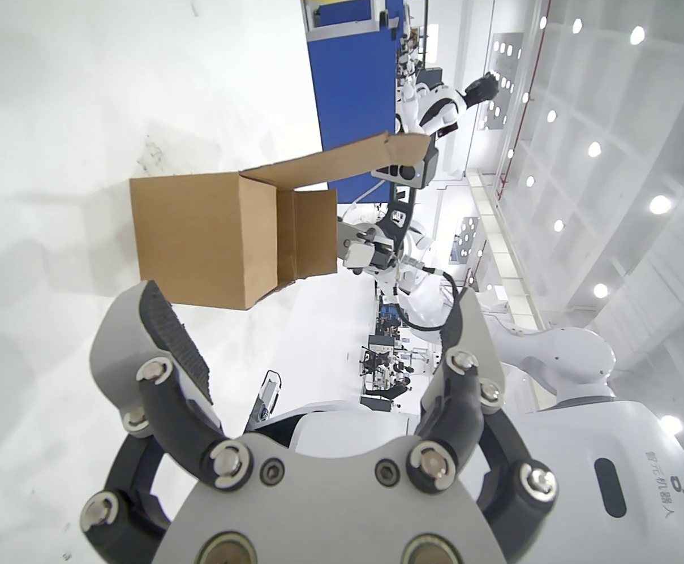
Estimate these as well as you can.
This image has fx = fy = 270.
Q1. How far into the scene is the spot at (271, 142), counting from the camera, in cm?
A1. 34.2 centimeters

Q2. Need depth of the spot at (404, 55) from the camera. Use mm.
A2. 1848 millimeters

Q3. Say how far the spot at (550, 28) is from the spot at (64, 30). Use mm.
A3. 8561 millimeters

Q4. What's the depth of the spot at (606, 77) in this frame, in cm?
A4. 439.7 centimeters

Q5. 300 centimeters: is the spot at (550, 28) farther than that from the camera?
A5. Yes

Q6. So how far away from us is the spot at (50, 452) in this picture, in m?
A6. 0.118 meters

